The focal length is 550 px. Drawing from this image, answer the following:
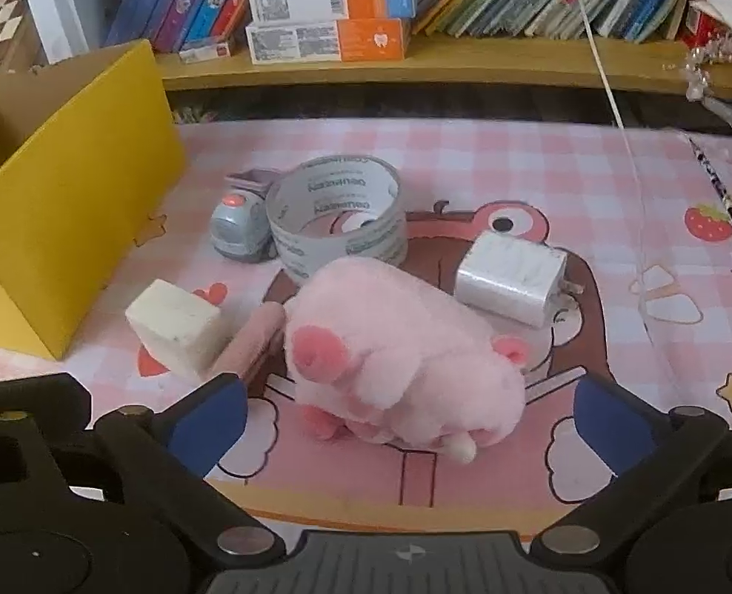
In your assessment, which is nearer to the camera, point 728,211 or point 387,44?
point 728,211

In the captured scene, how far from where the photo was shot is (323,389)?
0.728 feet

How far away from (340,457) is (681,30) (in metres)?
0.501

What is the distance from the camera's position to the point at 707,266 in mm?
299

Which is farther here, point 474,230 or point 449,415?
point 474,230

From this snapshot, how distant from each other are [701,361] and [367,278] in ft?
0.610

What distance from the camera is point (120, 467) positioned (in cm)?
7.5

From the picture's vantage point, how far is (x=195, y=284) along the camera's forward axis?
346 mm

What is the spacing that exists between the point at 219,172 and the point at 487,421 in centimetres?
31.5

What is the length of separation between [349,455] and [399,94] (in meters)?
0.411

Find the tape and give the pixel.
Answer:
(341,218)

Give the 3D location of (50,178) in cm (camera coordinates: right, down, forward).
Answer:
(-19.3, -6.7, 29.1)

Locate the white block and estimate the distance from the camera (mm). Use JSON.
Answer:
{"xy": [178, 326], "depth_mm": 268}

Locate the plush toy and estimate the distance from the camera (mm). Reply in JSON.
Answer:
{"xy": [404, 355], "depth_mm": 211}

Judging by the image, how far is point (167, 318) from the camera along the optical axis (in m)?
0.272

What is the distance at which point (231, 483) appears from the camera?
25.0cm

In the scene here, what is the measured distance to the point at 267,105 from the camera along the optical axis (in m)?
0.559

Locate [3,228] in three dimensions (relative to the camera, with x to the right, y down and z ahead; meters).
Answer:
(-0.203, -0.033, 0.258)

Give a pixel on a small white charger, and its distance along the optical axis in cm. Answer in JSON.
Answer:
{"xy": [511, 278], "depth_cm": 28.1}

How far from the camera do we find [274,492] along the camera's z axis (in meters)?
0.245

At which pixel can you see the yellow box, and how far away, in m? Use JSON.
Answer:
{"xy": [48, 192], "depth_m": 0.291}

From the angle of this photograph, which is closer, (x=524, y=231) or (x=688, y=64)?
(x=524, y=231)
